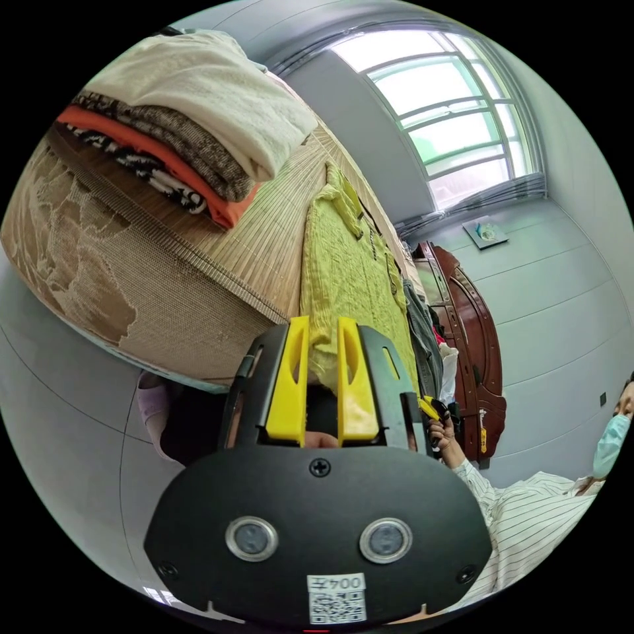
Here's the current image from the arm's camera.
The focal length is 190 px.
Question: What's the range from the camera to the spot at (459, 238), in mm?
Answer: Roughly 2160 mm from the viewpoint.

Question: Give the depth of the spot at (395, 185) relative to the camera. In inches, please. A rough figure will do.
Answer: About 81 in from the camera.

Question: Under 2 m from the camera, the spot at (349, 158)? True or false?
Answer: true

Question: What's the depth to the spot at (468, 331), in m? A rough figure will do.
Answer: The camera is 1.54 m from the spot at (468, 331).

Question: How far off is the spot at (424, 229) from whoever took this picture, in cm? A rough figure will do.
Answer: Its depth is about 247 cm.

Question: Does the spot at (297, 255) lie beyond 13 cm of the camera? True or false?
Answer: true

